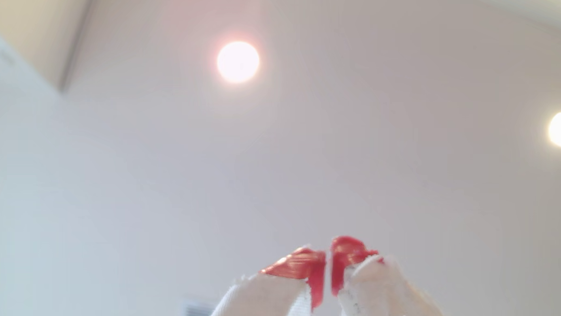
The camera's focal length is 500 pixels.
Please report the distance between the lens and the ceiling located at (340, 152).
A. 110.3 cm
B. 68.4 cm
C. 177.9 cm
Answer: A
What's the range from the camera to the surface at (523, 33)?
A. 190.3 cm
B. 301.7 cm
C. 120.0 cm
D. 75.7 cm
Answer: C
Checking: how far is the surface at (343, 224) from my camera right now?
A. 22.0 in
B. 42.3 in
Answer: B
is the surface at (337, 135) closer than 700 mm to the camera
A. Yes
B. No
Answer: B
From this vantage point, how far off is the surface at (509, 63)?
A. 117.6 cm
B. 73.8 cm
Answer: A
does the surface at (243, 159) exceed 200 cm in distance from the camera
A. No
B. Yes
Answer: A
